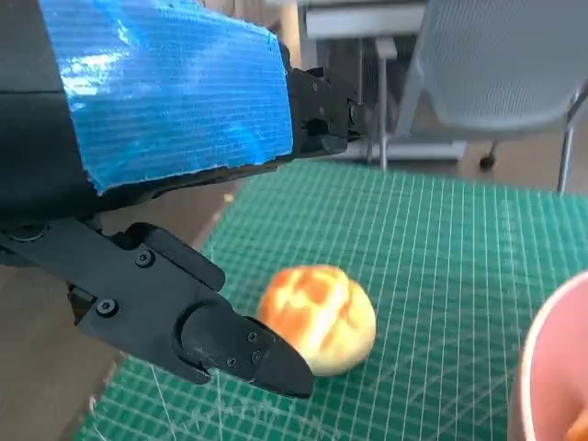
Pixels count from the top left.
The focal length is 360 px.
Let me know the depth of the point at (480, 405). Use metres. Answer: 0.222
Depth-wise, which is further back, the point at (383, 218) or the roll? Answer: point at (383, 218)
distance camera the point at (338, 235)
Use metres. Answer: 0.336
